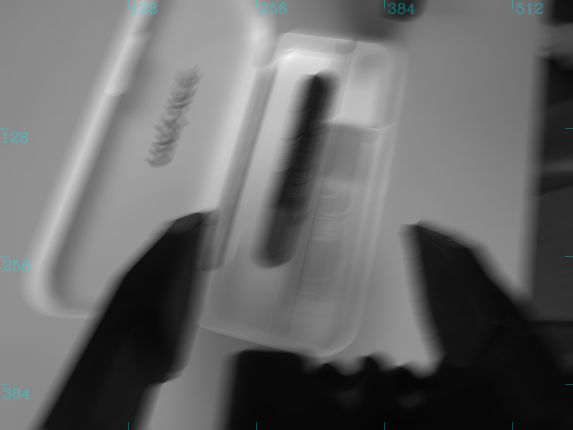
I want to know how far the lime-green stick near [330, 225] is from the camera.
From where the picture was taken, the lime-green stick near [330, 225] is about 19.6cm away.

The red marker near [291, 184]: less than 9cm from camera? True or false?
false

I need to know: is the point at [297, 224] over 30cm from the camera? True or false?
false

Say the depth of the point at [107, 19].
From where the picture was taken, the point at [107, 19] is about 28.0cm away.

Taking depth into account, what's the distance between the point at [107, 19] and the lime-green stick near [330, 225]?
The point at [107, 19] and the lime-green stick near [330, 225] are 24.7cm apart.

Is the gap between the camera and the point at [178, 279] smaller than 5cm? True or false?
false

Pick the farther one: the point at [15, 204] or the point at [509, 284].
Ranking the point at [15, 204] and the point at [509, 284] by depth, the farther comes out as the point at [15, 204].

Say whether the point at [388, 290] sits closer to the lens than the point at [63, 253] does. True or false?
false

